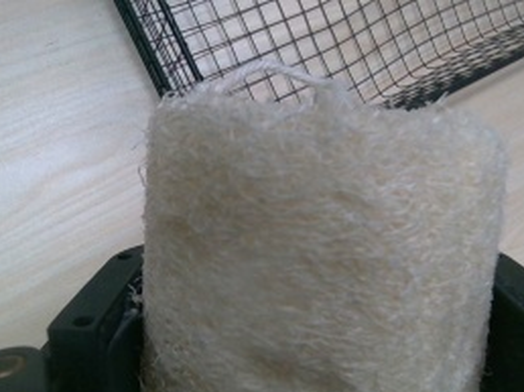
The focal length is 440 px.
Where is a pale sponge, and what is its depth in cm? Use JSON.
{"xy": [323, 204], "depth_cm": 6.0}
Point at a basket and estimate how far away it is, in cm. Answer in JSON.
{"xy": [407, 47], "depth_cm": 28.2}
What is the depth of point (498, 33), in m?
0.306
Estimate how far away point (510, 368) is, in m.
0.076
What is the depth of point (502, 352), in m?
0.078
